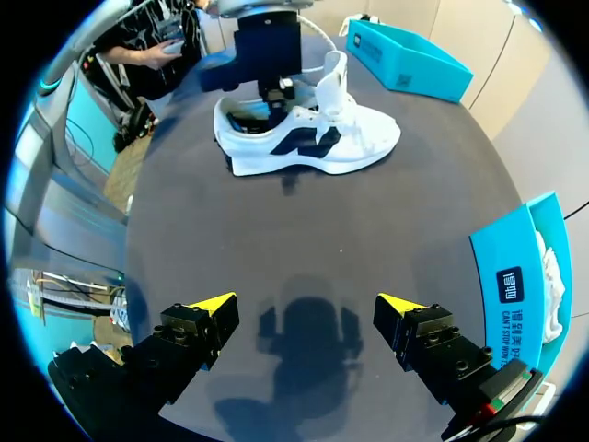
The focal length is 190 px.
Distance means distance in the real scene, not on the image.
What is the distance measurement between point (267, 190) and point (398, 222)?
203 mm

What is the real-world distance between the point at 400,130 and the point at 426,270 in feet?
0.918

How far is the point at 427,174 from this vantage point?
0.976 feet

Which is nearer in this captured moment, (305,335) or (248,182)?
(305,335)

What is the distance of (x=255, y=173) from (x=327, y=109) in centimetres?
14.9

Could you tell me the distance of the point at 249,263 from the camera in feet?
0.821

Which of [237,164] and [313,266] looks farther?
[237,164]

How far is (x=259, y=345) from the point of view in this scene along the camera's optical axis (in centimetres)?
21.4

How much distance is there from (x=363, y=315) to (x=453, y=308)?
0.519ft

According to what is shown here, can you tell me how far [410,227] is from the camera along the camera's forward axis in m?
0.264

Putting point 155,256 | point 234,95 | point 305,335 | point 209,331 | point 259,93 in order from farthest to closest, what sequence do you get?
point 234,95, point 155,256, point 305,335, point 259,93, point 209,331

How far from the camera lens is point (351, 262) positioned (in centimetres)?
25.0

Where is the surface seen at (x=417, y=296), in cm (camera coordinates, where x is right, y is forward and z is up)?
(15.6, 23.1, -9.9)

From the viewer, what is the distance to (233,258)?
0.252 m

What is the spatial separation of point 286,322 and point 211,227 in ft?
0.573

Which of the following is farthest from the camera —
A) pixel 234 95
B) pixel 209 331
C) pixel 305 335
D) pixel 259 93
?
pixel 234 95

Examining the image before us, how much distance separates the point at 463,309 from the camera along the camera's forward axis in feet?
0.715

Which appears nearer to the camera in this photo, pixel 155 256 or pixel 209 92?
pixel 155 256

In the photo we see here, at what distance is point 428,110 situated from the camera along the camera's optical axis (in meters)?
0.367

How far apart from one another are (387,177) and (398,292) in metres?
0.181

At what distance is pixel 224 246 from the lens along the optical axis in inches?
10.17

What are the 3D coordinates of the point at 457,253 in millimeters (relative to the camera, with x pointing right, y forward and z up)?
(250, 249, -46)

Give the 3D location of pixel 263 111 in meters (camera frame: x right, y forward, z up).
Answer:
(-0.069, 0.263, 0.181)
